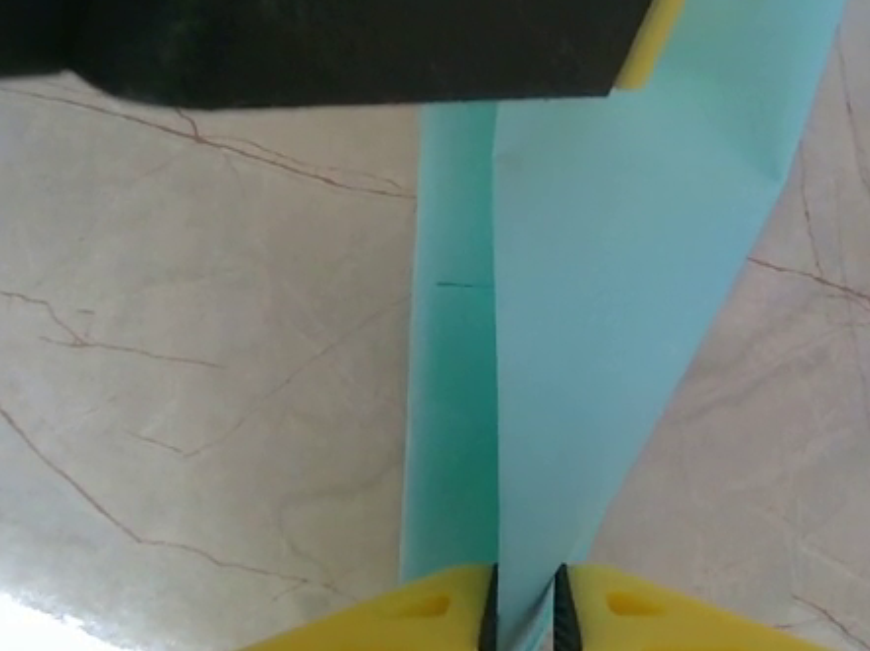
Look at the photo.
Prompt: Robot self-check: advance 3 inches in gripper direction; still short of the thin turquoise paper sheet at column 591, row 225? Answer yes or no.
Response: no

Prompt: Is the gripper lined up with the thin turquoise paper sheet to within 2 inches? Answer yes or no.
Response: yes

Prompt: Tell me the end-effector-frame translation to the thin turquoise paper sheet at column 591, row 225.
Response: 0.3 inches right, then 1.4 inches up, then 1.3 inches forward

